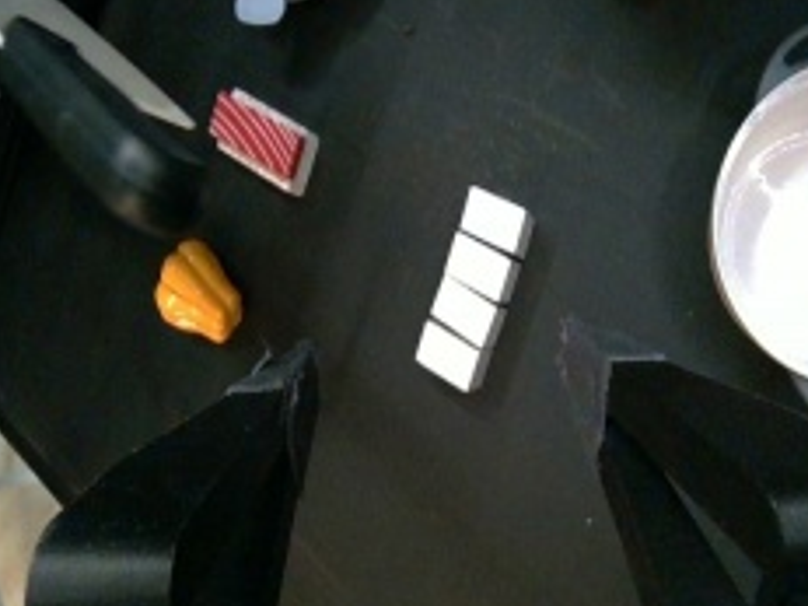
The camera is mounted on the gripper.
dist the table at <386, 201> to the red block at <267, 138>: 108 mm
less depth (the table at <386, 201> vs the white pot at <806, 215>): the white pot
